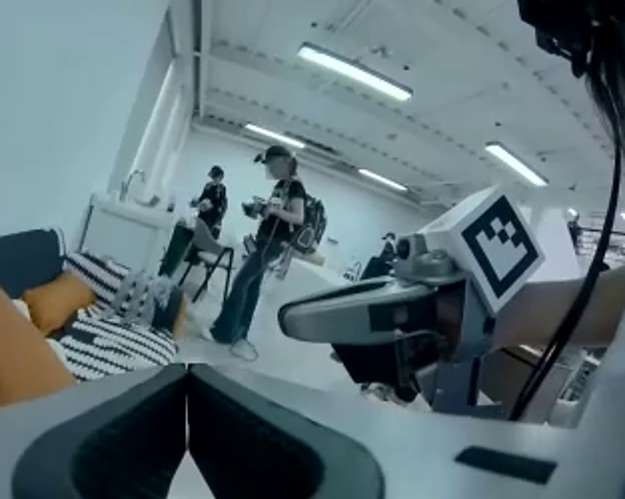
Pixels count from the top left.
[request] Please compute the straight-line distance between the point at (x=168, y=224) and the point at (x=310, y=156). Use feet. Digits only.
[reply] 13.1
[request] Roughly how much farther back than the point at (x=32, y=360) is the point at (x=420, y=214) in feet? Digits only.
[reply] 19.3
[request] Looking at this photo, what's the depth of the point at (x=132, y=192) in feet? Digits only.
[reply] 6.3
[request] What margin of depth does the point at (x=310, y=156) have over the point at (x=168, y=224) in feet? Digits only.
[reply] 11.9
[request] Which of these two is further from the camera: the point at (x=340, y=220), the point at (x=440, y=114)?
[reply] point at (x=340, y=220)
